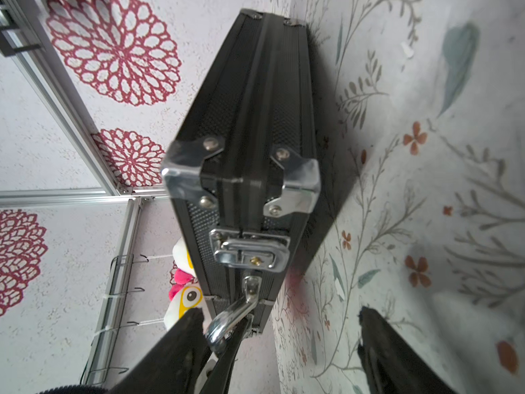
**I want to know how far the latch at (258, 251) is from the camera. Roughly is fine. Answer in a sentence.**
Seen from the camera, the latch at (258, 251) lies at a depth of 12 centimetres.

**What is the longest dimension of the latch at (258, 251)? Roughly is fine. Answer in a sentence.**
The physical length of the latch at (258, 251) comes to roughly 4 centimetres.

